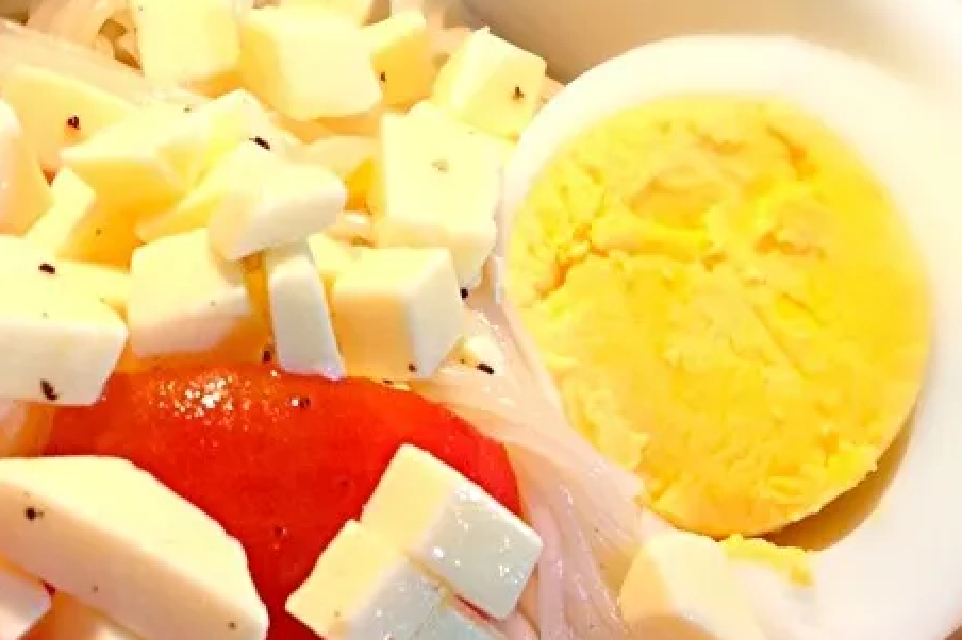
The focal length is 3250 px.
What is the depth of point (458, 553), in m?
0.257
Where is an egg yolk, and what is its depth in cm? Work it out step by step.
Location: (722, 305)
Edges: (603, 122), (841, 492)
Size in pixels = √((841 - 603)² + (492 - 122)²) = 440 px
Real size ≈ 3.8 cm
Distance = focal length · real size / size in pixels = 3250 · 3.8 / 440 = 28.1 cm
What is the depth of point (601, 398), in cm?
28.1
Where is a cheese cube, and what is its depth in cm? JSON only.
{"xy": [124, 551], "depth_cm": 24.3}
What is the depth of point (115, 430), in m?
0.259
